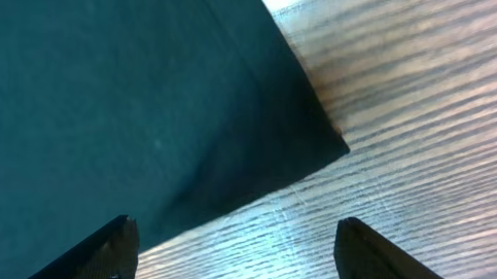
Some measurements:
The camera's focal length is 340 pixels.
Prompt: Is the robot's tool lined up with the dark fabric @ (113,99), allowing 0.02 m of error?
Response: no

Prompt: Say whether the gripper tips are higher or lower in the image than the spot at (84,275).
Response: higher

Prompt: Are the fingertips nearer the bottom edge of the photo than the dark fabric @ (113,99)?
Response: yes

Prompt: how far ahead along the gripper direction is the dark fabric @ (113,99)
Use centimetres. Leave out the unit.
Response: 6.1

